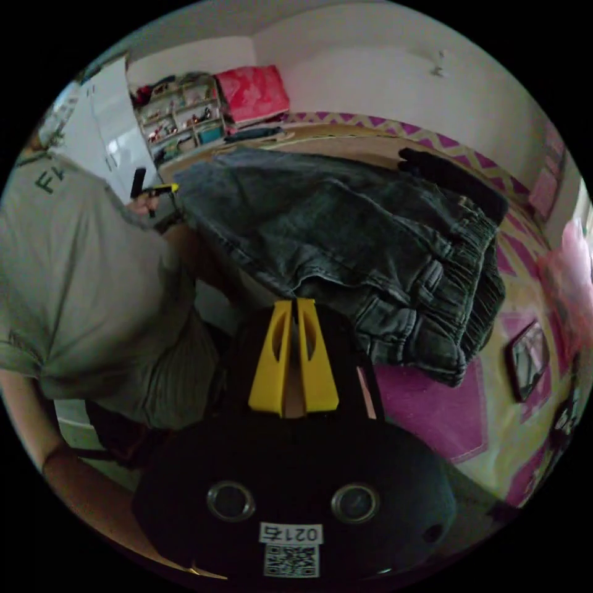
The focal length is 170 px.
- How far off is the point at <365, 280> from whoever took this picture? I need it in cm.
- 22 centimetres
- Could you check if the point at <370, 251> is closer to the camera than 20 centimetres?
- no
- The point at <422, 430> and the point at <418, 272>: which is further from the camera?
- the point at <418, 272>
